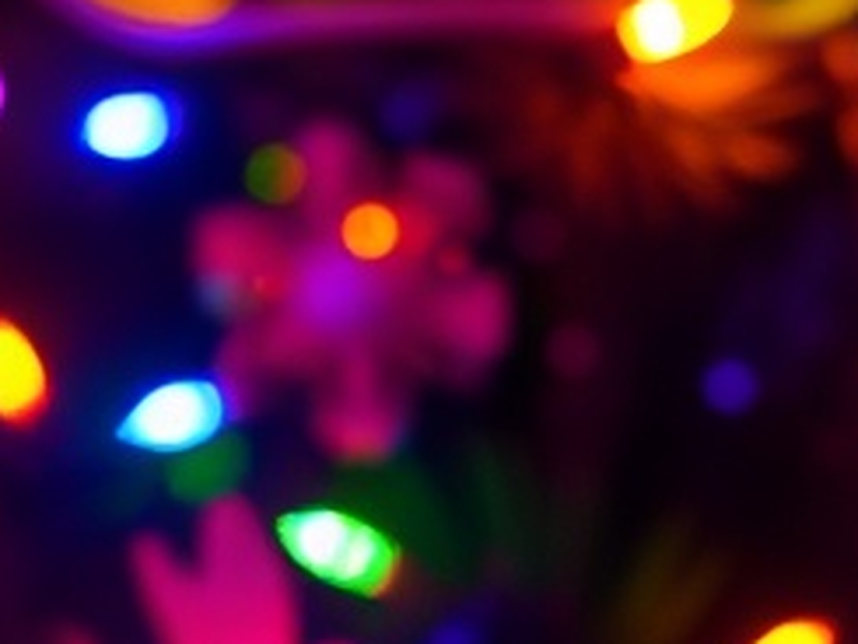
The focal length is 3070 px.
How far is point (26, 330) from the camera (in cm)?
84.9
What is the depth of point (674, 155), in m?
0.826
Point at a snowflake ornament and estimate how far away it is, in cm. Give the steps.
Location: (351, 288)
Opposite edges: (309, 428), (414, 148)
Size in pixels = sqrt((414 - 309)^2 + (428 - 148)^2) = 299 px
Physical size: about 8.0 cm
Distance = focal length * physical size / size in pixels = 3070 * 8.0 / 299 = 82.1 cm
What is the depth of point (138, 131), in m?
0.842
